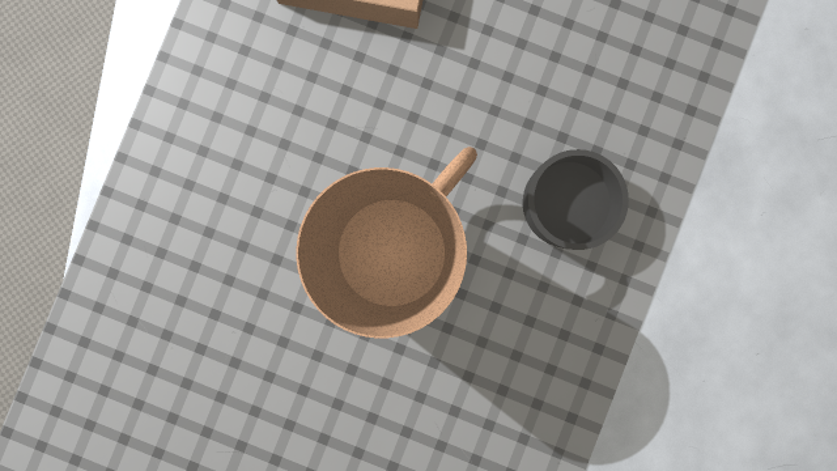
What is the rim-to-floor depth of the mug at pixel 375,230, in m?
0.13 metres

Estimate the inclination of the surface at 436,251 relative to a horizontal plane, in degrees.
0°

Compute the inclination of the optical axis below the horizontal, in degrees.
88°

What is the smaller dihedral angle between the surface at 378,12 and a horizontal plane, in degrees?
90°

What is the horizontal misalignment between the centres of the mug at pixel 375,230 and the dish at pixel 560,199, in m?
0.14 metres

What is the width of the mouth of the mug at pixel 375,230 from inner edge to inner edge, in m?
0.09 metres

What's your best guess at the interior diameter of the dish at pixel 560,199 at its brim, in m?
0.07 metres

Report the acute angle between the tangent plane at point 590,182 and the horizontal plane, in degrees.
0°

